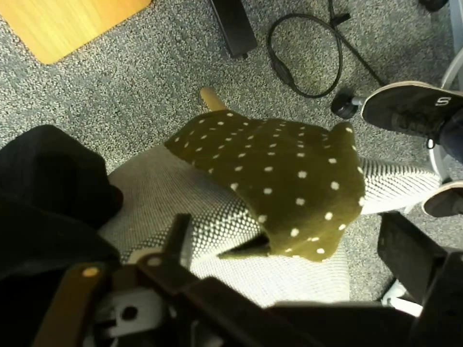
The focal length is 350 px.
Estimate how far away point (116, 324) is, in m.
0.112
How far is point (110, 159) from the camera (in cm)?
94.5
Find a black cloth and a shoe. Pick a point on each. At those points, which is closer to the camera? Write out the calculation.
Black cloth: at (8, 212), depth ≈ 12.2 cm
Shoe: at (409, 107), depth ≈ 79.5 cm
Depths: 12.2 < 79.5
Closer: black cloth
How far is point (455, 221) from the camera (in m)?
1.306
